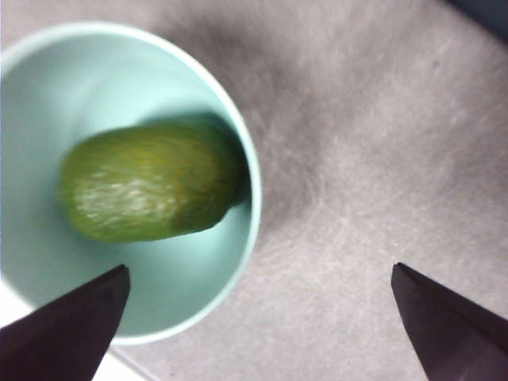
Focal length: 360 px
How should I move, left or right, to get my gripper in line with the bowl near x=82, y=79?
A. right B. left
B. left
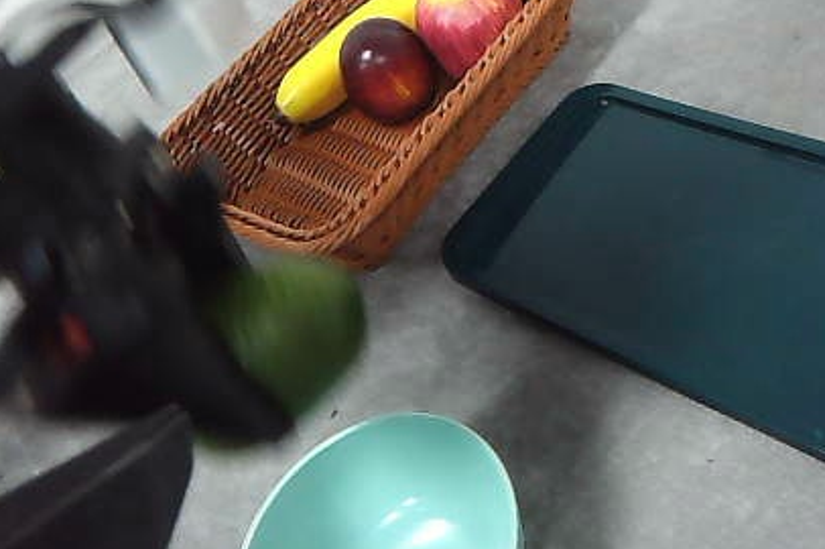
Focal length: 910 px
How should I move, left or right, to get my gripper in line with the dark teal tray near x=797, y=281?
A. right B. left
A. right
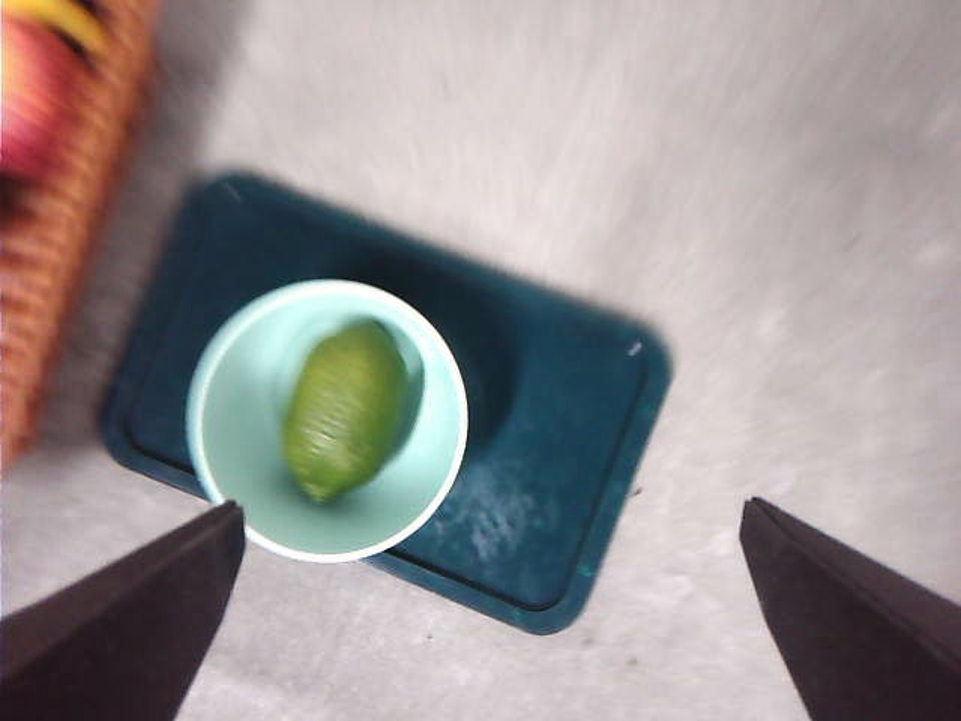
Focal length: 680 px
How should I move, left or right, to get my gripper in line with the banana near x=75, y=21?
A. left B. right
A. left
